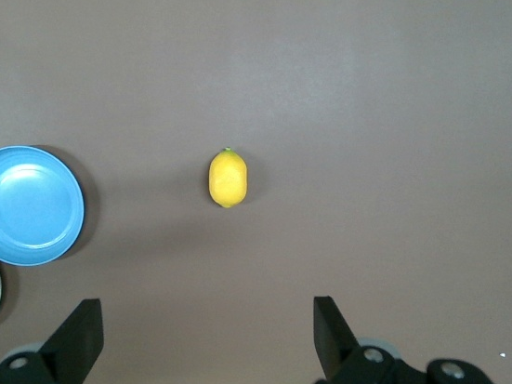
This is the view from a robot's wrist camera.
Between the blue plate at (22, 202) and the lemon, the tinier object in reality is the lemon.
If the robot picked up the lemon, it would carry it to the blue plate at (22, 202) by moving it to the left in the frame.
